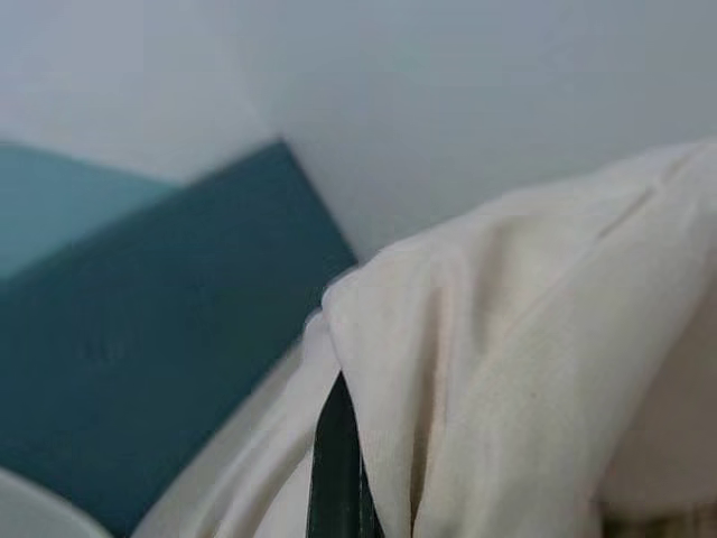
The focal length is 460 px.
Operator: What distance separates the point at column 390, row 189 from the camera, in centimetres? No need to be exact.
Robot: 98 cm
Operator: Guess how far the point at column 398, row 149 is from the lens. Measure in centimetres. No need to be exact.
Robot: 91 cm
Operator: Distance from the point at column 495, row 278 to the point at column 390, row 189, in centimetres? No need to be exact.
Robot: 91 cm
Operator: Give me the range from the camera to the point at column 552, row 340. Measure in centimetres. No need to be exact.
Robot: 7 cm
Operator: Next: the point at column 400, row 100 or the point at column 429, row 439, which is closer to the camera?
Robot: The point at column 429, row 439
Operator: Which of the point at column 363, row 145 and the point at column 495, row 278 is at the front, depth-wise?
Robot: The point at column 495, row 278
